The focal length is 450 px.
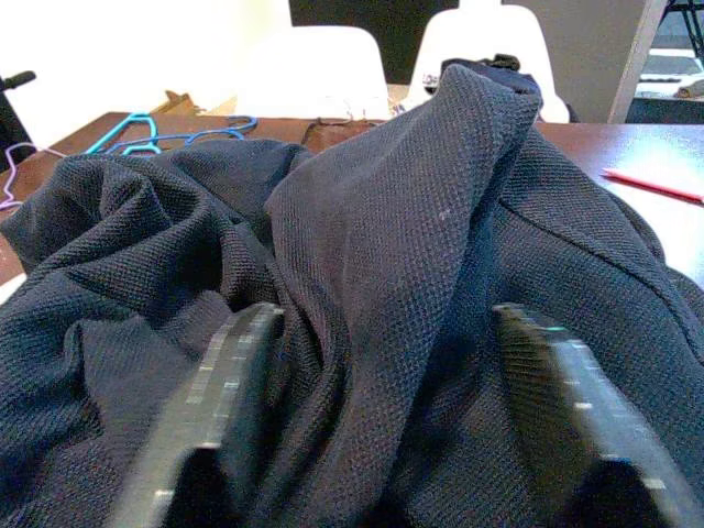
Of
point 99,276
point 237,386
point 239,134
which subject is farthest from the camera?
point 239,134

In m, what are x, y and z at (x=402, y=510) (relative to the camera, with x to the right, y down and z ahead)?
(0.010, 0.051, 0.090)

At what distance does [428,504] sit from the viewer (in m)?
0.092

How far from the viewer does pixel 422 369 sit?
7.8 cm

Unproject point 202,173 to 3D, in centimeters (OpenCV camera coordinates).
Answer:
(-5.8, -3.4, 17.3)

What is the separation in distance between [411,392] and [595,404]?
0.029 metres

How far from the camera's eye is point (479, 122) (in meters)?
0.088

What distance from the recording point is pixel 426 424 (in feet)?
0.325

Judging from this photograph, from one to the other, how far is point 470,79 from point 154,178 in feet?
0.298

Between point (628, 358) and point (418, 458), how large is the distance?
49 mm

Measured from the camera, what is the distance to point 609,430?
65 millimetres

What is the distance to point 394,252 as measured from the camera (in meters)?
0.085

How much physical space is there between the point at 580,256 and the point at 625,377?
2.9cm

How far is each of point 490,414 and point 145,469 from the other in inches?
2.53

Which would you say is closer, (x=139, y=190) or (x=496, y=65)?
(x=139, y=190)

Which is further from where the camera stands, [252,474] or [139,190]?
[139,190]

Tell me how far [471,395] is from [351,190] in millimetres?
55

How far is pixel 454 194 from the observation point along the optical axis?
8.4 cm

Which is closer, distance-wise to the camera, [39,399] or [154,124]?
[39,399]

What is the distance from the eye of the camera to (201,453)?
63 millimetres

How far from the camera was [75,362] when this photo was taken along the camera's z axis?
102mm

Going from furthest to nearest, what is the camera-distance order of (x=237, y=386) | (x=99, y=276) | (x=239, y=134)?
(x=239, y=134) → (x=99, y=276) → (x=237, y=386)

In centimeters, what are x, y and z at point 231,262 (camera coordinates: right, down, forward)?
(-3.6, 0.0, 13.2)
